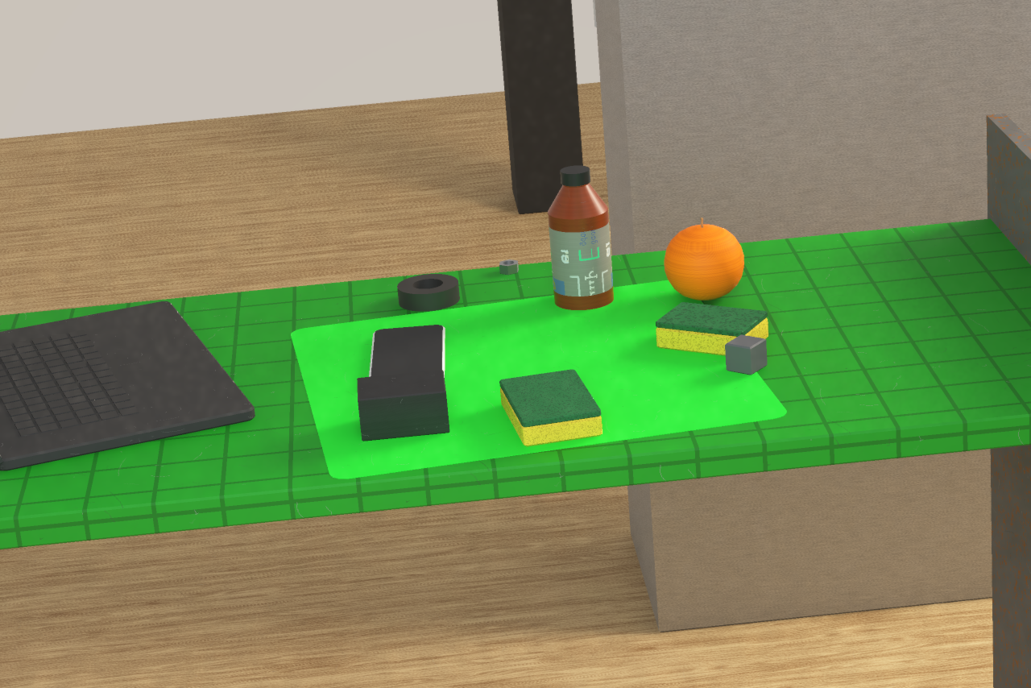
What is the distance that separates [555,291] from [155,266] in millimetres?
3319

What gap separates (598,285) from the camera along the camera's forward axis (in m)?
2.536

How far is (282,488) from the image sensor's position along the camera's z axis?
216.9 centimetres

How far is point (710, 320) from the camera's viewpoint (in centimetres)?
240.4

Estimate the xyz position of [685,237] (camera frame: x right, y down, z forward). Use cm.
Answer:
(17.1, -10.8, 251.4)

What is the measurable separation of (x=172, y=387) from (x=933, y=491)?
5.589ft

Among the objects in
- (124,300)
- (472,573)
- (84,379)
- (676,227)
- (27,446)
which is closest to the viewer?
(27,446)

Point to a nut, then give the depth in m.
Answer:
(508, 267), 2.663 m

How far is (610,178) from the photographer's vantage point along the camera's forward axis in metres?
3.884

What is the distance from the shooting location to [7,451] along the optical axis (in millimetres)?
2268

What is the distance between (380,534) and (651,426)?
2065 millimetres

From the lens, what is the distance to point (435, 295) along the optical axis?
8.436ft

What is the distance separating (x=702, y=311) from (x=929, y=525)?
1476 mm

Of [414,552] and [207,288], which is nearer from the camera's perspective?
[414,552]

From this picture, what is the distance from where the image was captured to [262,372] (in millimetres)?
2444

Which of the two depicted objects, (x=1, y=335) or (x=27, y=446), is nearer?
(x=27, y=446)

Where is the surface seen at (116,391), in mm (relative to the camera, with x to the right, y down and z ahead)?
(-383, 45, 2390)

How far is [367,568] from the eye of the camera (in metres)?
4.132
